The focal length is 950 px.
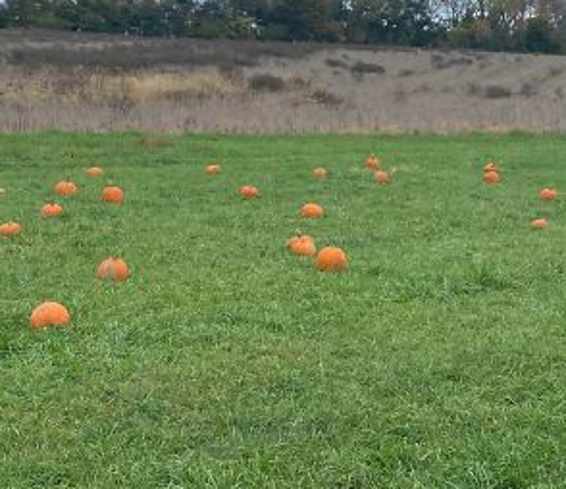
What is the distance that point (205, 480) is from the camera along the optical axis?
13.8ft

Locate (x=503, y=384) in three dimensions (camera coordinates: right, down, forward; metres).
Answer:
(1.21, 0.76, 5.18)

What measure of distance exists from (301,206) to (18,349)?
5859mm

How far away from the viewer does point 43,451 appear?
179 inches

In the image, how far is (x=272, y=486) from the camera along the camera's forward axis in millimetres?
4080

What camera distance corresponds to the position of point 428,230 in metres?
10.0

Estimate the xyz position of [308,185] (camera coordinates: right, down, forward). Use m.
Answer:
(0.37, -0.84, 13.38)

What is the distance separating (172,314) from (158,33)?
5400cm

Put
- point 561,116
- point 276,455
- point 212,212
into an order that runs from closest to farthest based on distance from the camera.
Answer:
point 276,455 < point 212,212 < point 561,116

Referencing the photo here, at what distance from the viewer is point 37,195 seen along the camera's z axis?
493 inches

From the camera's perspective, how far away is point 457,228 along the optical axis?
33.5 feet

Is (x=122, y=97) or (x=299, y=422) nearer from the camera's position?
(x=299, y=422)

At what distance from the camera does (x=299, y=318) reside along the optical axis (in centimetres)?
662

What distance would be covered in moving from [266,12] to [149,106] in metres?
37.7

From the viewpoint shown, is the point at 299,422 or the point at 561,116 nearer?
the point at 299,422

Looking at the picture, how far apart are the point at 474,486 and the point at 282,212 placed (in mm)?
7303

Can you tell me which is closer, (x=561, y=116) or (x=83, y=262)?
(x=83, y=262)

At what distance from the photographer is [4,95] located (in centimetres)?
2656

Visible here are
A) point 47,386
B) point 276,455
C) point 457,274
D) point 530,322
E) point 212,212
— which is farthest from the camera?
point 212,212

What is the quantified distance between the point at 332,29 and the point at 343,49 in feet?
31.5

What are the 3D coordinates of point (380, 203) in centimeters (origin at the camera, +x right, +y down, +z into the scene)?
(122, -52, 1183)

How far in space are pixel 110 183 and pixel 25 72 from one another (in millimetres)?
23256

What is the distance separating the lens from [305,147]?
18.3 m
